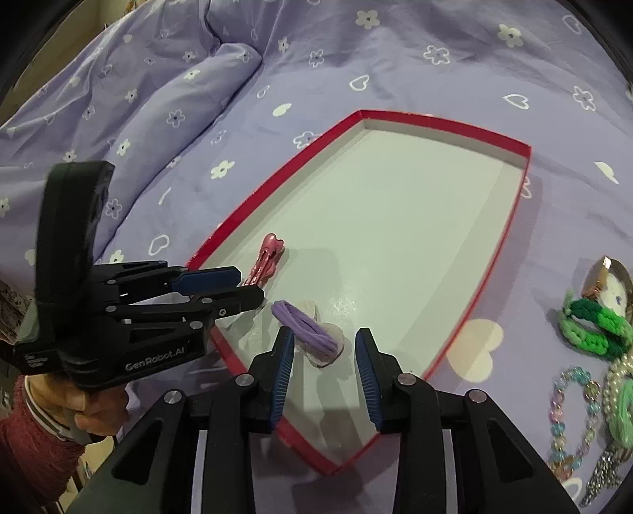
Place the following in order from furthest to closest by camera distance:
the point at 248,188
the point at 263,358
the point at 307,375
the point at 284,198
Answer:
the point at 248,188 > the point at 284,198 > the point at 307,375 > the point at 263,358

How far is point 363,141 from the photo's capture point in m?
0.26

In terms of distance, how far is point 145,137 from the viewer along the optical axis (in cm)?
37.8

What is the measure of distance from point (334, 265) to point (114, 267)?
17.9cm

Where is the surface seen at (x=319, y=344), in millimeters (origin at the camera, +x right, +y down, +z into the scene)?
(-2, 44, 141)

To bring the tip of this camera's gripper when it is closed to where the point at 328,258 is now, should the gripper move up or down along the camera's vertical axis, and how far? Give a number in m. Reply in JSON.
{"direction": "up", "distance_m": 0.046}

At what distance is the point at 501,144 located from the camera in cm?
16.1

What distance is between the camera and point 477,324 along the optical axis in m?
0.12

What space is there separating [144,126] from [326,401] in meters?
0.63

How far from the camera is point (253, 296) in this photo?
171mm

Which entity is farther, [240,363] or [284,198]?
[284,198]

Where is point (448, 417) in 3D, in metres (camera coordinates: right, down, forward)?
(0.043, 0.050, 0.064)

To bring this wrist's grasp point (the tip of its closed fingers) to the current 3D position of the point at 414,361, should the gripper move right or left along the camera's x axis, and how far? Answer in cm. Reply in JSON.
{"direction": "right", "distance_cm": 5.2}

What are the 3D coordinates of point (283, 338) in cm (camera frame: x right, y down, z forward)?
(-1.8, 3.2, 11.1)

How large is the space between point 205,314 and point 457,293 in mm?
153

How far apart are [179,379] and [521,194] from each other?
0.33m

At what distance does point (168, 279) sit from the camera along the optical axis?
0.16m

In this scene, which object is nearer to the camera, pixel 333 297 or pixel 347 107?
pixel 333 297

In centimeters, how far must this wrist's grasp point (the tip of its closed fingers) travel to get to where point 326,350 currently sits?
1.6

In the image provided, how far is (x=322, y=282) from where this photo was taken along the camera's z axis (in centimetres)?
17.8

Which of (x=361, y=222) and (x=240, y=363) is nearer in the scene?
(x=240, y=363)

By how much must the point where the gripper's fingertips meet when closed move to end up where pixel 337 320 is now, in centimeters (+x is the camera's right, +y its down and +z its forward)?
(0.9, -0.5, 2.9)

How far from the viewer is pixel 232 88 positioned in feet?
1.50

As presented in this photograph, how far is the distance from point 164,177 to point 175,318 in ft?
1.50

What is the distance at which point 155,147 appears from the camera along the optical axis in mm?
401

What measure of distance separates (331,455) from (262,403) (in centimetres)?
7.4

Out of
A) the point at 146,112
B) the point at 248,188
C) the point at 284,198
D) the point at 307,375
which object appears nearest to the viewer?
the point at 307,375
